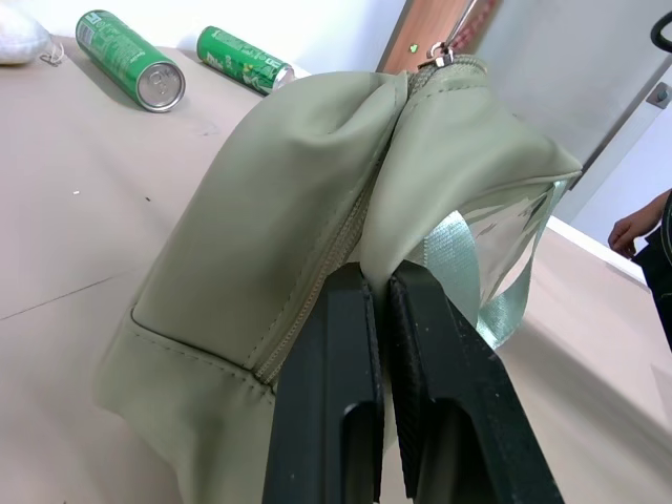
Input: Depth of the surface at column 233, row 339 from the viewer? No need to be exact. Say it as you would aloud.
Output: one hundred eleven millimetres
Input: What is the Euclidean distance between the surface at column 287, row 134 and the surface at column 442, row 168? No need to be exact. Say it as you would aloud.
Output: thirty-nine millimetres
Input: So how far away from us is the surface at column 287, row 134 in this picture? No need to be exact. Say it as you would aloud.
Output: one hundred three millimetres
